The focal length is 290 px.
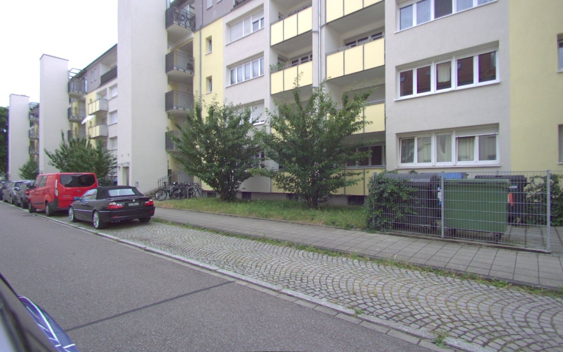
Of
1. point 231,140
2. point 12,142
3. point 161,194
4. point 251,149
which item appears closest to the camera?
point 231,140

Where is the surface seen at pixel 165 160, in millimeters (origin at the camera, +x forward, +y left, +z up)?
(21261, 8133, 1021)

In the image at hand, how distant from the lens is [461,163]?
1090cm

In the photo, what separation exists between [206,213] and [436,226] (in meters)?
8.58

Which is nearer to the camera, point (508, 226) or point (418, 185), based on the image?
point (508, 226)

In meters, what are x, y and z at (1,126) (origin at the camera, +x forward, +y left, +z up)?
(59.34, 55.98, 9.61)

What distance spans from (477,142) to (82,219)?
14.5 m

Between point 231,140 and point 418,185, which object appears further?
point 231,140

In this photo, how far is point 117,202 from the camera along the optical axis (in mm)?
9392

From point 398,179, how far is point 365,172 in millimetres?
5971

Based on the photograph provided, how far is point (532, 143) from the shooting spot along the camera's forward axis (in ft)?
30.8

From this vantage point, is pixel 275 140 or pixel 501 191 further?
pixel 275 140

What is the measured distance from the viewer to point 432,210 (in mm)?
6831

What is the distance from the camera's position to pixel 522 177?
7.70 metres

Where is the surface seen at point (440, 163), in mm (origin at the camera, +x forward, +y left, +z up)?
(11371, -6359, 446)

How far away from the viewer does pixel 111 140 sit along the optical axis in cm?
3277

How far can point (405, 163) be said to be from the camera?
12.2 m

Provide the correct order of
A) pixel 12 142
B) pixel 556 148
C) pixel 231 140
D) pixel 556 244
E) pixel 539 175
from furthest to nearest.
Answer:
pixel 12 142 > pixel 231 140 > pixel 556 148 > pixel 539 175 > pixel 556 244

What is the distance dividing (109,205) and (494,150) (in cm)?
1315

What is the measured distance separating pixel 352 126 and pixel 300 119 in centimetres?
234

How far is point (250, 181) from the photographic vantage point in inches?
700

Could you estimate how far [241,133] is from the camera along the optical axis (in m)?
14.6

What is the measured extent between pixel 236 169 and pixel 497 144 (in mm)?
10854
